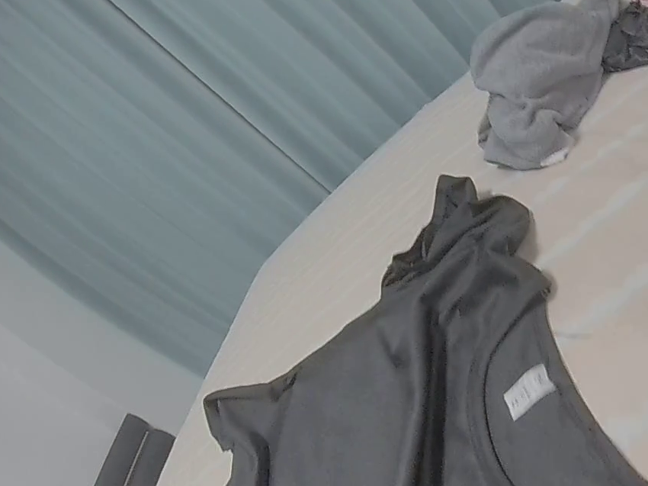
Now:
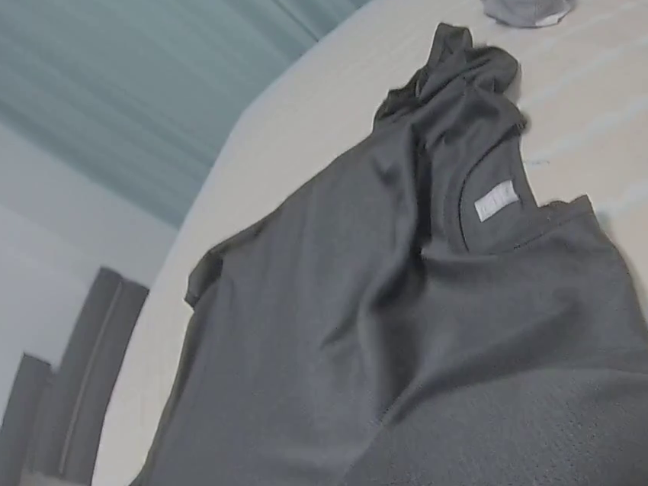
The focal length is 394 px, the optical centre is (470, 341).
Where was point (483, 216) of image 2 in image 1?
[515, 412]
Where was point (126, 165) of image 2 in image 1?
[152, 314]
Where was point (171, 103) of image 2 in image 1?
[193, 257]
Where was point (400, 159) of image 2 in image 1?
[410, 337]
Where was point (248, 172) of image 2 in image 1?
[263, 333]
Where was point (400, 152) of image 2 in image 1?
[409, 328]
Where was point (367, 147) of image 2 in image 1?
[374, 318]
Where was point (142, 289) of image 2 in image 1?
[168, 437]
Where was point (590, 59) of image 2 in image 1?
[610, 198]
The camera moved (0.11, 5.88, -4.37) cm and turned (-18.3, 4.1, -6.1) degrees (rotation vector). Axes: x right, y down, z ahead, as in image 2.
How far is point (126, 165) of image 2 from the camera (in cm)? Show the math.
Same point in image 1: (152, 314)
Lens distortion: too large to triangulate
Estimated depth ≈ 168.5 cm
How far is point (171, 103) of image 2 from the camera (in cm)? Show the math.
Same point in image 1: (193, 257)
Lens distortion: too large to triangulate
Estimated depth ≈ 143.3 cm
